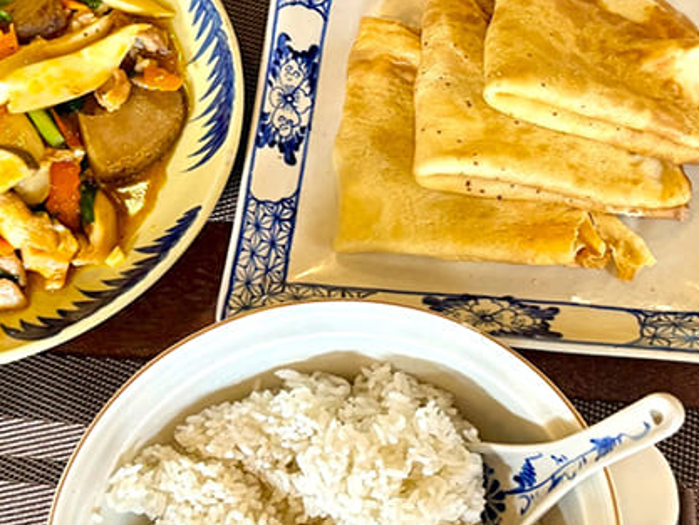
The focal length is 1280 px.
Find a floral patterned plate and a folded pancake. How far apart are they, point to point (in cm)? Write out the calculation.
Floral patterned plate: pixel (523, 304), depth ≈ 48.9 cm
Folded pancake: pixel (429, 210), depth ≈ 49.5 cm
Offset in the image plane ≈ 5.0 cm
Depth offset = 49.5 - 48.9 = 0.6 cm
Straight-line distance = sqrt(offset in the image plane^2 + depth offset^2) = sqrt(5.0^2 + 0.6^2) = 5.0 cm
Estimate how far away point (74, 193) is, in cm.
51.6
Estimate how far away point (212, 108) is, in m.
0.52
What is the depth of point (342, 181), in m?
0.51
